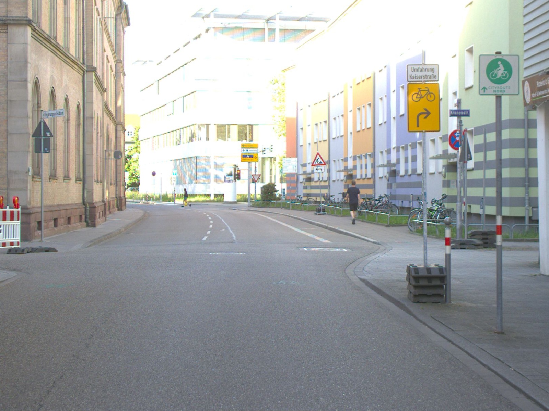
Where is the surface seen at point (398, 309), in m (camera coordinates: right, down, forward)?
(1.64, 1.37, 15.57)

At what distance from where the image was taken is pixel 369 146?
68300mm

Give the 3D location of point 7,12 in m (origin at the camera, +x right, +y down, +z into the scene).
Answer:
(-7.20, -5.17, 31.63)

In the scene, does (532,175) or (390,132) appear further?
(390,132)

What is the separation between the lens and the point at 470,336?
12.8 meters

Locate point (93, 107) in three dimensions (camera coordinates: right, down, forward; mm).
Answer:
(-6733, -3648, 43677)

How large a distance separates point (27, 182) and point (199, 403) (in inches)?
933

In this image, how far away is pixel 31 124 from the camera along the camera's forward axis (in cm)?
3166

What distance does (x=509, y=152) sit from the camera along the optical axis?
35.3 m

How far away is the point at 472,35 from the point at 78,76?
44.5 feet

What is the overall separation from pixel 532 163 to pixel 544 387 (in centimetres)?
2502

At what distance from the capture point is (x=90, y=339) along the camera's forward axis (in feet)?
41.6

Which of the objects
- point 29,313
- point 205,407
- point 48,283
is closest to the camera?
point 205,407

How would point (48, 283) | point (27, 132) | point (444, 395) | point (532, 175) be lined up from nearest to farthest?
1. point (444, 395)
2. point (48, 283)
3. point (27, 132)
4. point (532, 175)

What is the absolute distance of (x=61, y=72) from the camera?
36092 mm

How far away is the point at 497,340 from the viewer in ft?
40.7

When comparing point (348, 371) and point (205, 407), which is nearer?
point (205, 407)

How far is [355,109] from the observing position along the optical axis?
7318 centimetres

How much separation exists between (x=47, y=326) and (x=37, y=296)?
3940mm

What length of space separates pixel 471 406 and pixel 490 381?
1.20 meters

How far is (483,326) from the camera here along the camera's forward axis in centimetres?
1361

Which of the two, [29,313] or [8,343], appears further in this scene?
[29,313]

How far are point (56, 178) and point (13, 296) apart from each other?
14371 millimetres
